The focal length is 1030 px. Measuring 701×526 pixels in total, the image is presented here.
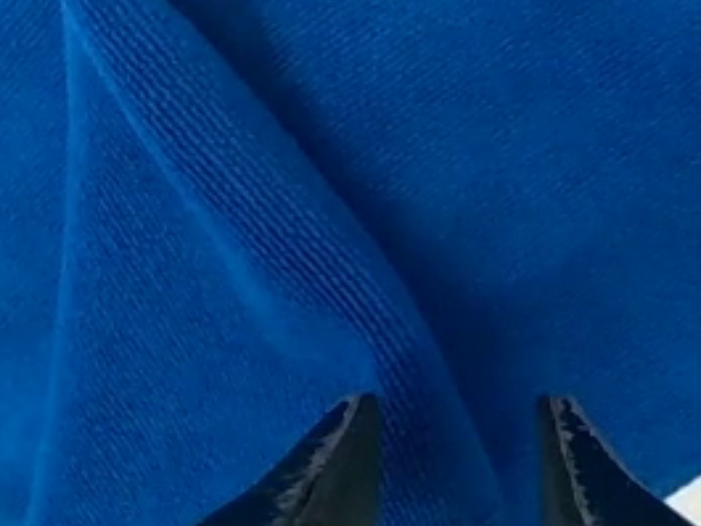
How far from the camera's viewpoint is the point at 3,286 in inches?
8.31

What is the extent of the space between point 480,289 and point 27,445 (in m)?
0.103

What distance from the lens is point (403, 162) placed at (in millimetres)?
170

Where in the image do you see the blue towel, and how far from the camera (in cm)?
(659, 43), 15.8 cm

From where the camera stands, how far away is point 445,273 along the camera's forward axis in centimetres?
17.5

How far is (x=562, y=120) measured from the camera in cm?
16.5

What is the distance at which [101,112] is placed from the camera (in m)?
0.181

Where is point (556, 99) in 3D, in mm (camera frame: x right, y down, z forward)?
(33, -27, 164)

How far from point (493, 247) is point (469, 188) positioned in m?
0.011

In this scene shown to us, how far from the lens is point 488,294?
17.6cm

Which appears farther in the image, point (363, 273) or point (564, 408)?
point (363, 273)

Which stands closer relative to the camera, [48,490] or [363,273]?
[363,273]

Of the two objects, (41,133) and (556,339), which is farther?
(41,133)

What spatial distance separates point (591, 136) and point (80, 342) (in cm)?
9.9

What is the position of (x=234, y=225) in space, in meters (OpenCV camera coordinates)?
(-0.017, -0.006, 0.164)

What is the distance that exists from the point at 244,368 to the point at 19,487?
0.222 ft

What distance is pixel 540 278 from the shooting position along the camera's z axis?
0.175 meters

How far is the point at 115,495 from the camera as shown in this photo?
20.4 centimetres
